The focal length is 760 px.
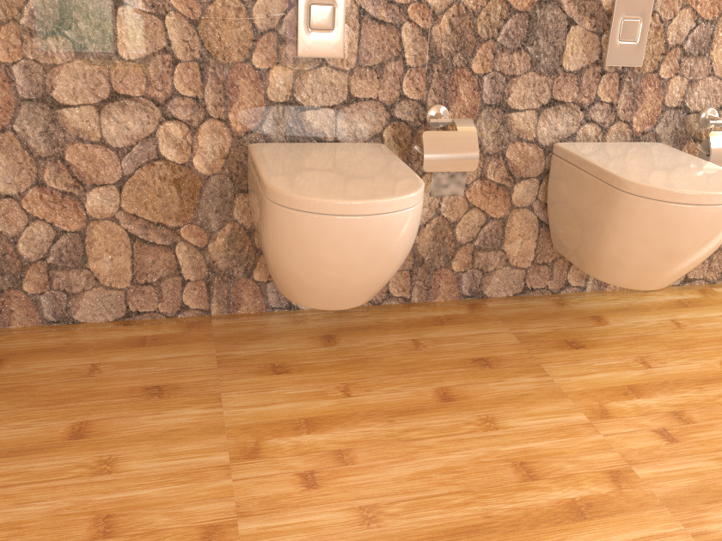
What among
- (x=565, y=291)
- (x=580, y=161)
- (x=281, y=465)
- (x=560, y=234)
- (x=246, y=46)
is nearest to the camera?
(x=281, y=465)

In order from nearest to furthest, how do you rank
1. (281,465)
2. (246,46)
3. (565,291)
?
(281,465), (246,46), (565,291)

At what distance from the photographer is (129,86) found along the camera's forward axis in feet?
6.16

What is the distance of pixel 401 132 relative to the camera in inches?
82.0

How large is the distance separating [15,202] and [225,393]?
0.71 meters

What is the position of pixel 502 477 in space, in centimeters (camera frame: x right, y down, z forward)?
(29, 43, 158)

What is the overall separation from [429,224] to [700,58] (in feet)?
3.10

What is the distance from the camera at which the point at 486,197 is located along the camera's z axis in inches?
87.5

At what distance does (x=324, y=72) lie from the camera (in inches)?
77.6

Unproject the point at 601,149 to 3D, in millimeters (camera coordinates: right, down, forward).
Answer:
(684, -344, 2140)

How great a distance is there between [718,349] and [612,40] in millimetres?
929

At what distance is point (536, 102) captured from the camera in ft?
7.02

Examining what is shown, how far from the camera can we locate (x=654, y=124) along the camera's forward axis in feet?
7.41

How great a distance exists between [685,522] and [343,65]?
1329 millimetres

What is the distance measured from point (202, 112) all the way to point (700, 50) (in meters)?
1.45

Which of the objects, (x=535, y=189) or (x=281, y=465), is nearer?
(x=281, y=465)

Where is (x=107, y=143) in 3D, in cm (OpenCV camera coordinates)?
(-63, -32, 192)

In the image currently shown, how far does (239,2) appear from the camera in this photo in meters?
1.86

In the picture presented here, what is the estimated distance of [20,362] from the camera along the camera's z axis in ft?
6.29

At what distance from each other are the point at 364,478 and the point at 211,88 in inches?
40.5

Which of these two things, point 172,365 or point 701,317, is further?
point 701,317

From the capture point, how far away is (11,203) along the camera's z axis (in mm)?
1923

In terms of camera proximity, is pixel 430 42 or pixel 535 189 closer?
pixel 430 42
